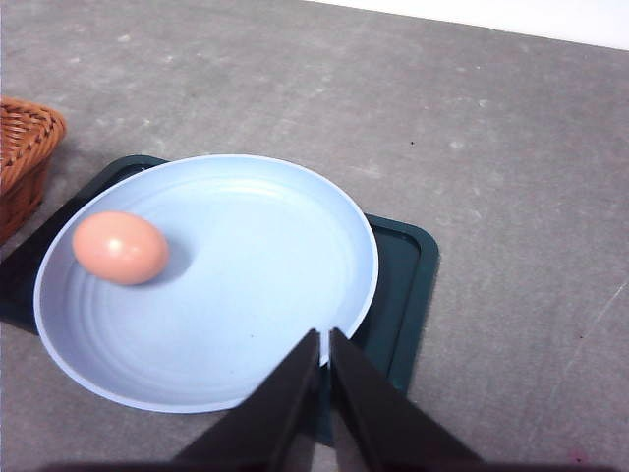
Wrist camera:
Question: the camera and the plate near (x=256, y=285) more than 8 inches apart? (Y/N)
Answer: Y

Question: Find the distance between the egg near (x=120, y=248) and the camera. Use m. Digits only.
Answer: 0.26

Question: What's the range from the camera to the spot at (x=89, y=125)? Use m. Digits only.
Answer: 0.41

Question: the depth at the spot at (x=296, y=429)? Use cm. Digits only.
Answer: 7

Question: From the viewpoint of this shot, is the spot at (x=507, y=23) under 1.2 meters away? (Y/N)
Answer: Y

